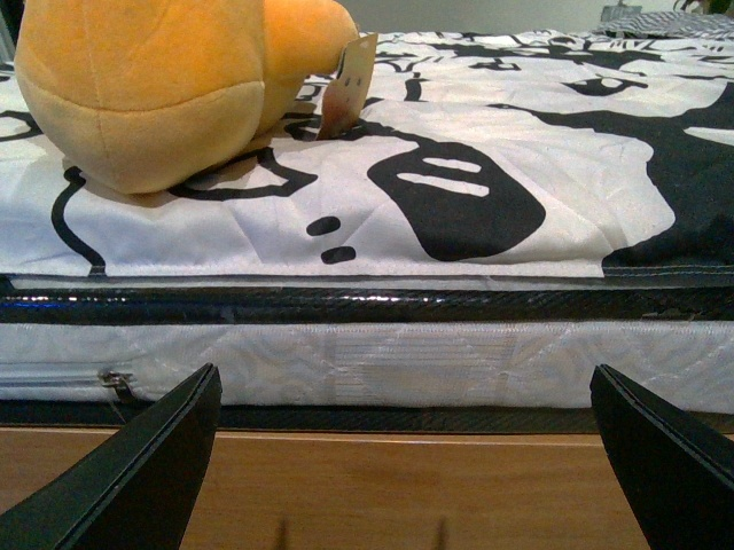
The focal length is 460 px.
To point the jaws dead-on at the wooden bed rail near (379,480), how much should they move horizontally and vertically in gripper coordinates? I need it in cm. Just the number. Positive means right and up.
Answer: (-0.2, -13.4)
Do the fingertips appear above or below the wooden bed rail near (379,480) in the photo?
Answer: above
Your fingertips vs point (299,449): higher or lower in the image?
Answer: higher
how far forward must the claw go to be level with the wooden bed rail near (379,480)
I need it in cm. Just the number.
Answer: 7.3
